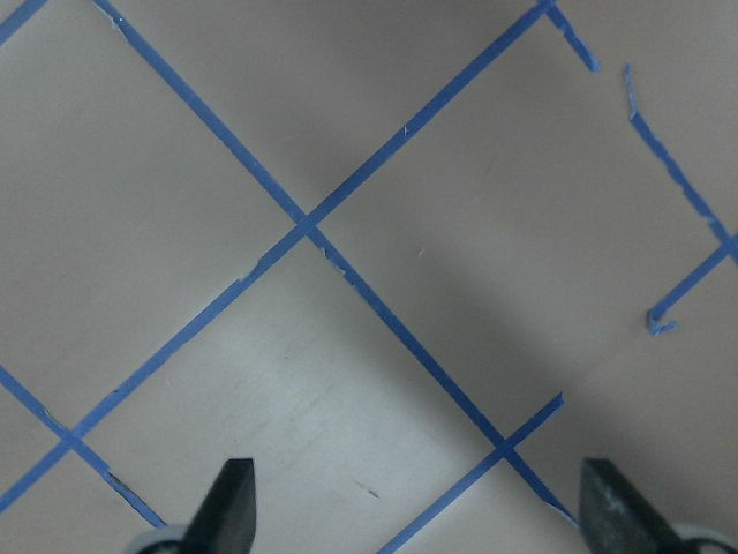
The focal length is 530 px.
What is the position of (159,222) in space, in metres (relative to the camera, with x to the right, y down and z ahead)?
(-0.159, -0.040, 0.395)

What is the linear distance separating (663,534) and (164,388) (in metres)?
0.373

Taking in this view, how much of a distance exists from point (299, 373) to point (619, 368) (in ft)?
0.853

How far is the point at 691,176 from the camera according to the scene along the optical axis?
42.2cm

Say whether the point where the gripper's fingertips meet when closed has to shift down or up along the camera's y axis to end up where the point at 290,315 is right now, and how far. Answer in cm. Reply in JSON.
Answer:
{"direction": "up", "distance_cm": 2.8}

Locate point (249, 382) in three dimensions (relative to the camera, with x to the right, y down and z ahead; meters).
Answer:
(-0.096, 0.083, 0.414)

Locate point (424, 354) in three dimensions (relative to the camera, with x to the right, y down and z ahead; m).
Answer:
(0.040, 0.062, 0.422)

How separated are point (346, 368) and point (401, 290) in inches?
2.97

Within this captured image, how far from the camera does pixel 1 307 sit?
0.393 meters

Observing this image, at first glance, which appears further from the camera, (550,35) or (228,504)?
(550,35)

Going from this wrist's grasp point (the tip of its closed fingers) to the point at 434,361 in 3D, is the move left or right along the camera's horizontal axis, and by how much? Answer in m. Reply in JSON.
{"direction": "right", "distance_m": 0.036}

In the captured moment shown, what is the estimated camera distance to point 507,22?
39.7 centimetres

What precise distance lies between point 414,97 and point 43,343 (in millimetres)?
333

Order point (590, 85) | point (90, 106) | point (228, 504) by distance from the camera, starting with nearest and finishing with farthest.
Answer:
point (228, 504)
point (90, 106)
point (590, 85)

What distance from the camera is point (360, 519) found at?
0.434m

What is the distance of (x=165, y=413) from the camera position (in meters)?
0.412

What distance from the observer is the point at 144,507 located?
1.374 feet

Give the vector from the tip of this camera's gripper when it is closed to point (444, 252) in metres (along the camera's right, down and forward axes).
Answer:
(0.043, -0.077, 0.253)

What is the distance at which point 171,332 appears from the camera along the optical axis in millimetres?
405

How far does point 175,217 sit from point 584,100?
0.321 meters

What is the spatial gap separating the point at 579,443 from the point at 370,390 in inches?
7.08

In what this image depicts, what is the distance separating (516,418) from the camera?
1.424 feet

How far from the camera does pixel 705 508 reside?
1.497ft

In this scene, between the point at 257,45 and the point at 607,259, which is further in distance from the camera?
the point at 607,259

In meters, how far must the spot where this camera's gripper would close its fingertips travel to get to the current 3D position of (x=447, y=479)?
0.299

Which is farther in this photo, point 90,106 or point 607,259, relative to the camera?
point 607,259

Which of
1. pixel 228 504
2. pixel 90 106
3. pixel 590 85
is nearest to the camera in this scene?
pixel 228 504
